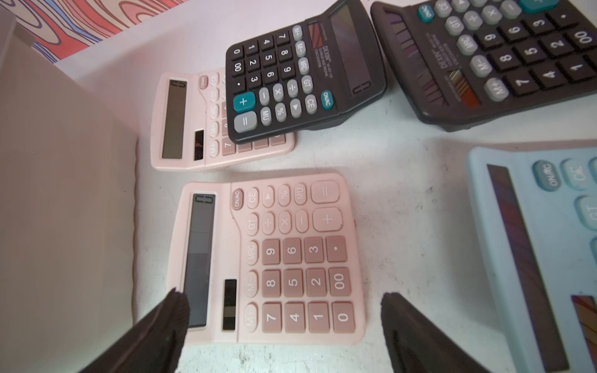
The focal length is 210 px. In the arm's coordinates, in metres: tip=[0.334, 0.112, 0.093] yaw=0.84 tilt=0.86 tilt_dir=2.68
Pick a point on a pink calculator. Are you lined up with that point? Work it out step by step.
Pink calculator: at (284, 258)
Going straight down, the gripper lands at: (317, 290)
Error right in the image ≈ -0.026 m
Error up in the image ≈ 0.022 m
Image right, in the arm's axes = (cos(yaw), sin(yaw)) = (cos(0.84), sin(0.84)) = (0.667, 0.745)
Image up, in the arm's axes = (-sin(yaw), cos(yaw)) = (-0.745, 0.667)
Move = error right × image right + error up × image up = -0.026 × (0.667, 0.745) + 0.022 × (-0.745, 0.667) = (-0.034, -0.005) m
New position = tip + move = (0.334, 0.112) + (-0.034, -0.005) = (0.300, 0.107) m
Length of the move = √((-0.034)² + (-0.005)²) = 0.034 m
Lined up (within 0.02 m)? 0.034 ≥ 0.02, so no
